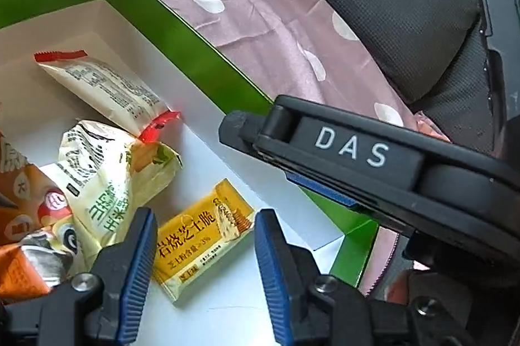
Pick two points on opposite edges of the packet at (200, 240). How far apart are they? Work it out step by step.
Physical size ≈ 3.7 cm
Opposite edges: (176, 216), (218, 259)
Apparent size = sqrt((218 - 176)^2 + (259 - 216)^2) = 60 px
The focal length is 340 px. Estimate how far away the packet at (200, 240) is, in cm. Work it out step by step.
Distance = focal length * physical size / apparent size = 340 * 3.7 / 60 = 21.0 cm
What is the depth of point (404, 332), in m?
0.061
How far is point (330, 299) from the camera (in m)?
0.072
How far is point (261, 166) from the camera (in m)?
0.244
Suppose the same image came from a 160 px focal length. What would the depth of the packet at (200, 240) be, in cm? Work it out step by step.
Distance = focal length * physical size / apparent size = 160 * 3.7 / 60 = 9.9 cm
